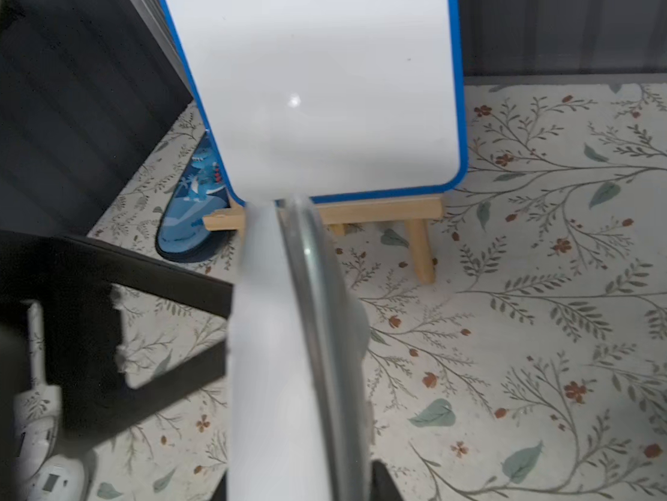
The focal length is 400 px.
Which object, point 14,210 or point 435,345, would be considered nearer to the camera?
point 435,345

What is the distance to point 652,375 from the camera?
0.922ft

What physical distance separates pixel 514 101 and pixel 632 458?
1.115 feet

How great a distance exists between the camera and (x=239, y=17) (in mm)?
292

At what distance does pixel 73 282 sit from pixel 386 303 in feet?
0.931

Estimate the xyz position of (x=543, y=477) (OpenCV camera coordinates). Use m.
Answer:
(0.135, 0.137, 0.268)

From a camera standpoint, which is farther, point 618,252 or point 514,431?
point 618,252

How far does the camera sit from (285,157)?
1.107ft

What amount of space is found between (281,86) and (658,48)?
38.7 cm

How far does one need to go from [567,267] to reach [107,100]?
64.8 centimetres

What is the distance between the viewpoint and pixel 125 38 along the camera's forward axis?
614 millimetres

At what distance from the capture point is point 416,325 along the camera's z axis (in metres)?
0.353

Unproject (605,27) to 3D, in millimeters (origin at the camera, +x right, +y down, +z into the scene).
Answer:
(276, -211, 430)

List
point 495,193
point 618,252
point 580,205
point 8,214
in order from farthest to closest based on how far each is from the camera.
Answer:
point 8,214 → point 495,193 → point 580,205 → point 618,252

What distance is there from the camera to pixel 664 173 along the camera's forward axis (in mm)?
357

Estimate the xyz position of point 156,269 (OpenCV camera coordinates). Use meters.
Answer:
(-0.056, 0.005, 0.122)

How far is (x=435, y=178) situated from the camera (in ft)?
1.004

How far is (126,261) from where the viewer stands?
0.404ft

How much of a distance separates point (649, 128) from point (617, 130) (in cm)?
2.4

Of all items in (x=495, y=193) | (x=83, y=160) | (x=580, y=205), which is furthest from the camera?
(x=83, y=160)

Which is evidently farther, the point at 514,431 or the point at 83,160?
the point at 83,160

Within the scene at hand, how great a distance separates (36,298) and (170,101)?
667mm

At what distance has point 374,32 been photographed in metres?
0.270
